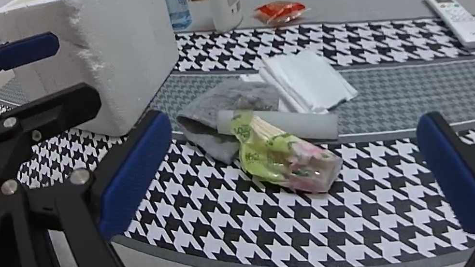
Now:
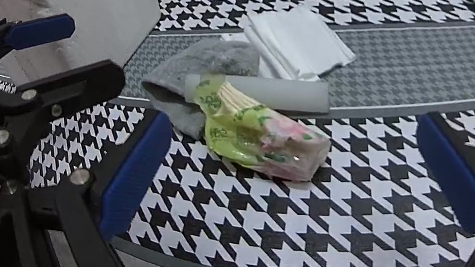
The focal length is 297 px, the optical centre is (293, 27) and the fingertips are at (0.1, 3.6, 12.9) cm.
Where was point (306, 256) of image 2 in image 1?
[329, 250]
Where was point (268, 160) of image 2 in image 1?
[294, 175]
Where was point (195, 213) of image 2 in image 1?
[233, 223]
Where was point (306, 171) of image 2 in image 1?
[325, 183]
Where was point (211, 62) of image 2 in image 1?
[237, 99]
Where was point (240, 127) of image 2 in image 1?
[270, 151]
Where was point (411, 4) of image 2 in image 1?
[404, 45]
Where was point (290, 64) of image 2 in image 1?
[304, 100]
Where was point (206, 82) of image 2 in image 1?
[238, 116]
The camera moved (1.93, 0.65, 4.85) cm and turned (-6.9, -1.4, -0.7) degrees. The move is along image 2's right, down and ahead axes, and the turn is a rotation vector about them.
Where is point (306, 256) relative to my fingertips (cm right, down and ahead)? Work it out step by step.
Same point in image 1: (329, 250)
Lens distortion: too large to triangulate
Estimated depth ≈ 12.3 cm
Right of the camera ≈ 0.7 cm
Down from the camera ≈ 12.2 cm
Offset = (right, down, depth) - fingertips = (0.7, 12.2, 12.3) - (0.1, 3.6, 12.9) = (0.6, 8.6, -0.6) cm
Would the fingertips close on that exact spot? no
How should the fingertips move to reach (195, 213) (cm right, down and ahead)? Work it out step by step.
Same point in image 1: (233, 223)
Lens distortion: too large to triangulate
Estimated depth ≈ 14.9 cm
Right of the camera ≈ -6.0 cm
Down from the camera ≈ 11.4 cm
Offset = (right, down, depth) - fingertips = (-6.0, 11.4, 14.9) - (0.1, 3.6, 12.9) = (-6.1, 7.8, 2.0) cm
Would the fingertips close on that exact spot? no
